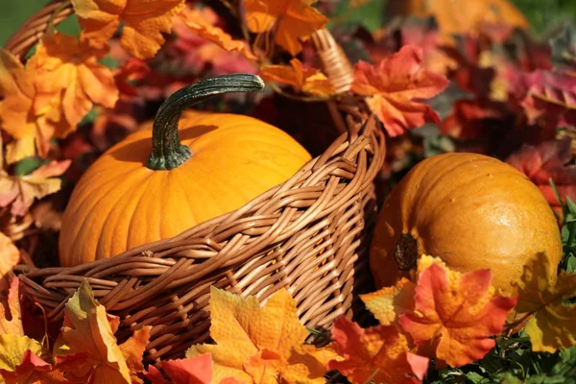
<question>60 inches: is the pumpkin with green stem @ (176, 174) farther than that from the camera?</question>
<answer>No</answer>
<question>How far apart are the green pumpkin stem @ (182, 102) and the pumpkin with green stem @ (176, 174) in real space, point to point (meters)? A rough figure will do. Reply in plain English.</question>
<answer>The 3D distance between the green pumpkin stem @ (182, 102) and the pumpkin with green stem @ (176, 174) comes to 0.06 meters.</answer>
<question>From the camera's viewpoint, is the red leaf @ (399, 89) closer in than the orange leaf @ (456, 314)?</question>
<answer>No</answer>
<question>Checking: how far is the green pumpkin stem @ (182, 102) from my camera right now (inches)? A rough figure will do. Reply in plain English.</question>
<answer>Along the camera's viewing axis, the green pumpkin stem @ (182, 102) is 31 inches out.</answer>
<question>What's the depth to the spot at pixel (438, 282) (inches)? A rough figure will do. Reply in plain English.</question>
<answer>The spot at pixel (438, 282) lies at roughly 27 inches from the camera.</answer>
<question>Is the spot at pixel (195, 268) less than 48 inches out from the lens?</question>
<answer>Yes</answer>
